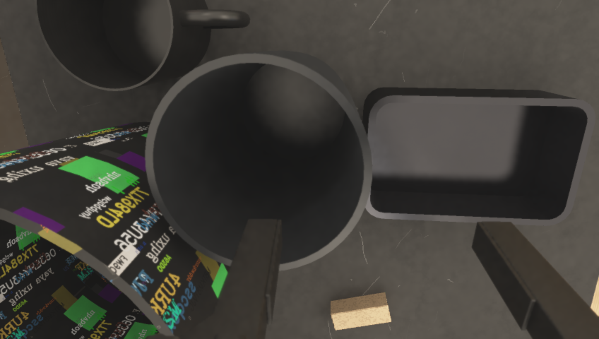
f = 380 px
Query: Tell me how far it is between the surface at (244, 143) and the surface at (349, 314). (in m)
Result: 0.19m
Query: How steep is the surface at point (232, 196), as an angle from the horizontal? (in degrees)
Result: 89 degrees
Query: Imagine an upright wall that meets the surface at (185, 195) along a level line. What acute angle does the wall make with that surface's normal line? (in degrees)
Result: 90 degrees
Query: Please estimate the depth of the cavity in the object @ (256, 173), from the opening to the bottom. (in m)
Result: 0.16m
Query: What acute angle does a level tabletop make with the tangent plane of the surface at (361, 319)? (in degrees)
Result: 0 degrees
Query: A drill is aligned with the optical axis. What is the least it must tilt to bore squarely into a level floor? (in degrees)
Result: 19 degrees
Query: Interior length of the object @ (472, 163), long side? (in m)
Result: 0.14m
